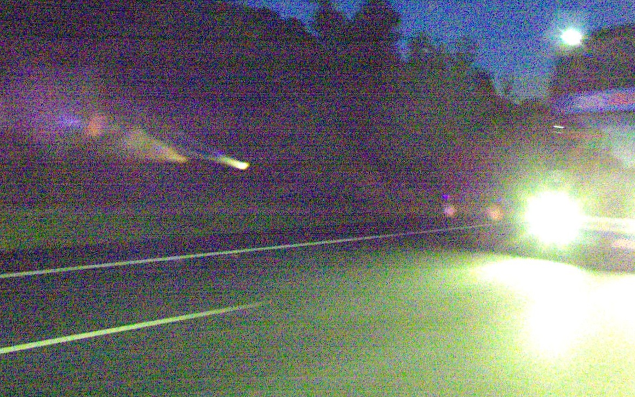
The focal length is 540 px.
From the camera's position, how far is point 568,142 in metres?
9.76

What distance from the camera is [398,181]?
939 inches

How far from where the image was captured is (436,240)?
12016 mm

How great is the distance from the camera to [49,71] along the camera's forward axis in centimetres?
2235

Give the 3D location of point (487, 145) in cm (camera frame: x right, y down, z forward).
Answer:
(1083, -322, 3412)

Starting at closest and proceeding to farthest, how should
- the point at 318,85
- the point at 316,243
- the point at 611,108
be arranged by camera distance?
the point at 611,108 → the point at 316,243 → the point at 318,85

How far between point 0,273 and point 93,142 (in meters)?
10.2

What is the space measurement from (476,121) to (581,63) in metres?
27.5

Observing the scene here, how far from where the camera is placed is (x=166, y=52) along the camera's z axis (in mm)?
23851

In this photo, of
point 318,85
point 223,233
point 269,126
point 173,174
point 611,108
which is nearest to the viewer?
point 611,108

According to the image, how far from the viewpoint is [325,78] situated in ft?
90.3

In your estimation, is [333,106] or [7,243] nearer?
[7,243]

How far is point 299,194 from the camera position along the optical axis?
19.8m

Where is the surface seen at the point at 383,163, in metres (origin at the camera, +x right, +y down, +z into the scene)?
(3.15, -1.59, 25.56)

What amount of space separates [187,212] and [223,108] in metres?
10.9

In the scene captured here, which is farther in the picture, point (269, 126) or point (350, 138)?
point (350, 138)

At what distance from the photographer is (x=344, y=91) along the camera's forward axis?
91.7 feet

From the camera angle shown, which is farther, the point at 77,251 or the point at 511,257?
the point at 77,251

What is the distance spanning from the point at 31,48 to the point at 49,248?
14.4 metres

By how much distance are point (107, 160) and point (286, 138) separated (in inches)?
357

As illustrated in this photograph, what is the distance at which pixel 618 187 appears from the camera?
29.0 ft

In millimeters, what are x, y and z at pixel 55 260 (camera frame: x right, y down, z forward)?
(-4566, 1025, 9643)

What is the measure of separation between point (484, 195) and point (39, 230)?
1707 cm
